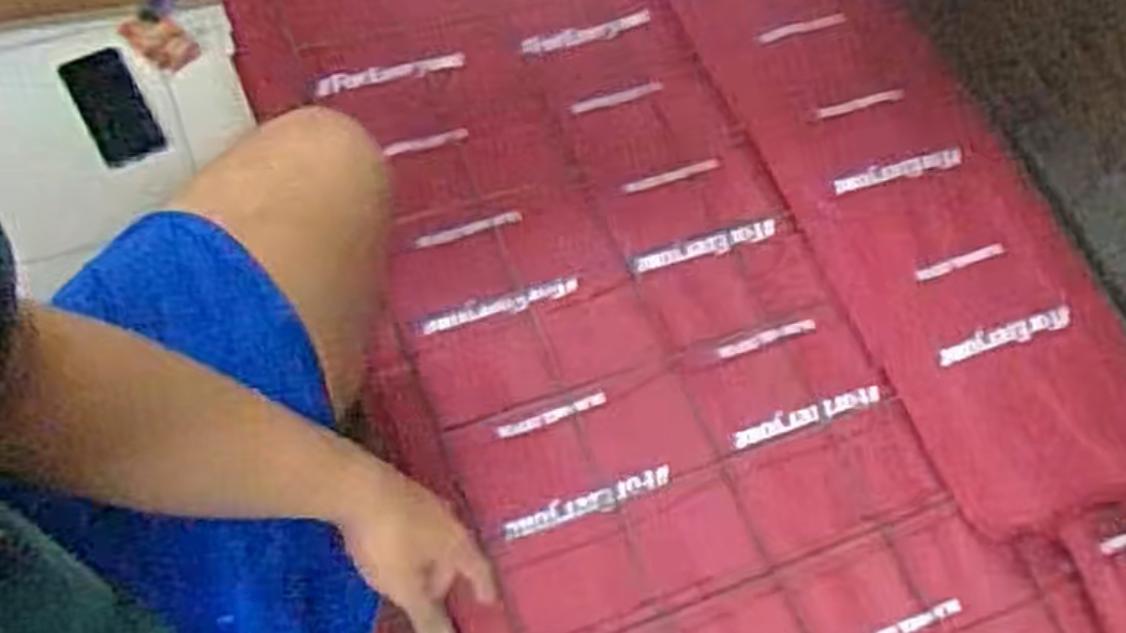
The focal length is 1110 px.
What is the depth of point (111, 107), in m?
1.34
